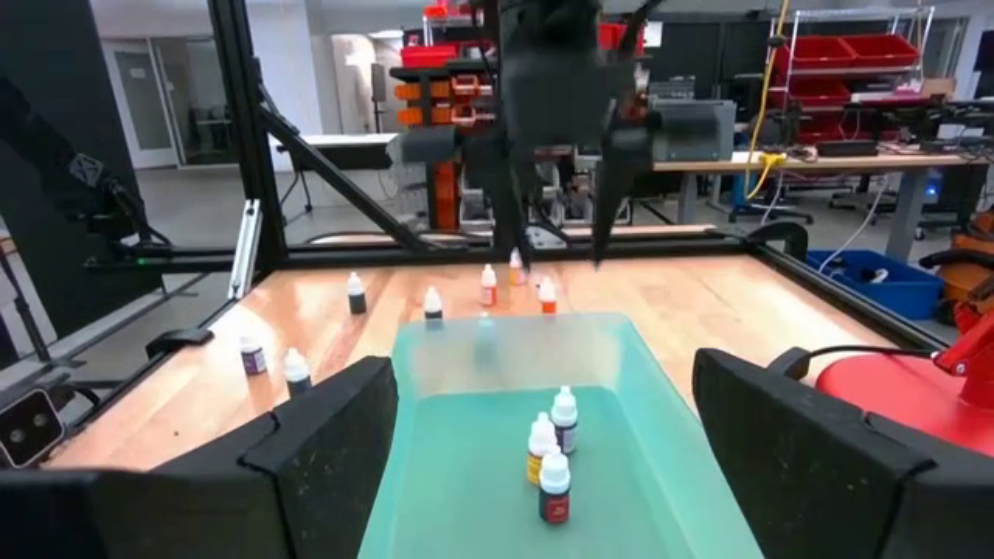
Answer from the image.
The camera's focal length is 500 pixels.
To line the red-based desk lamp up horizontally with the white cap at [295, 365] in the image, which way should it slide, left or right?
Left.

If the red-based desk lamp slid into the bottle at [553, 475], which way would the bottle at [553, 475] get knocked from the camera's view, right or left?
Left.

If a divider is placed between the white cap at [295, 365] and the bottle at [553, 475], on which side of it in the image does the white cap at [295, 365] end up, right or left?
Left.

